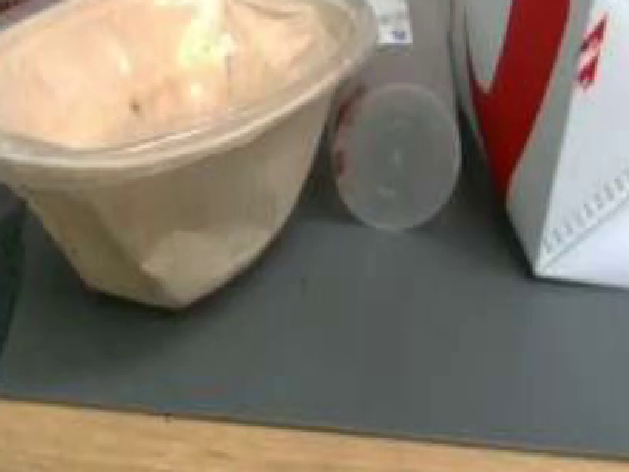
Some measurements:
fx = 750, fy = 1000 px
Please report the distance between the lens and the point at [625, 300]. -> 32.5 cm
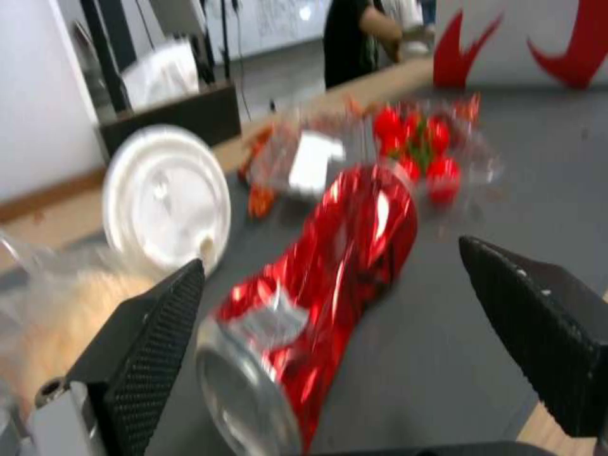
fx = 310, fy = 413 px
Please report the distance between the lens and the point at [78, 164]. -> 51.6 cm
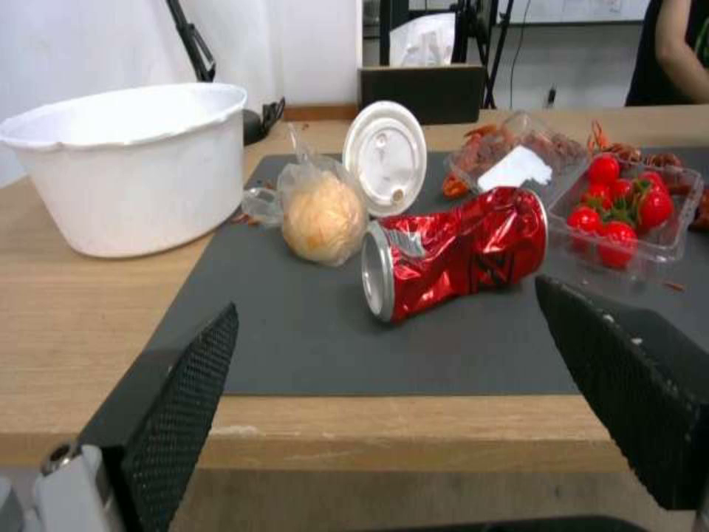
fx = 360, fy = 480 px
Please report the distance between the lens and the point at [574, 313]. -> 10.0 cm
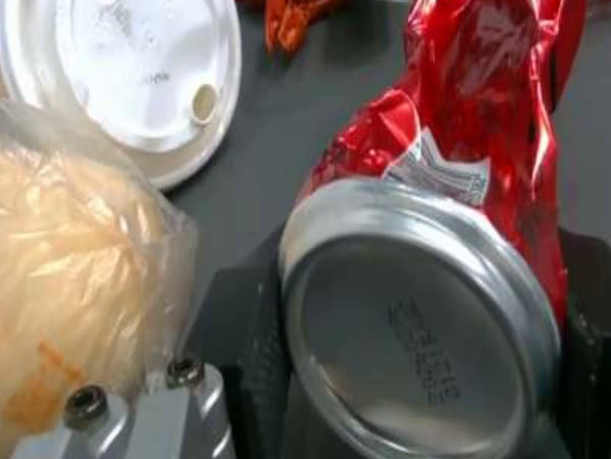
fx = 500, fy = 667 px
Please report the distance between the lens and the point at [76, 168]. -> 13.8 cm
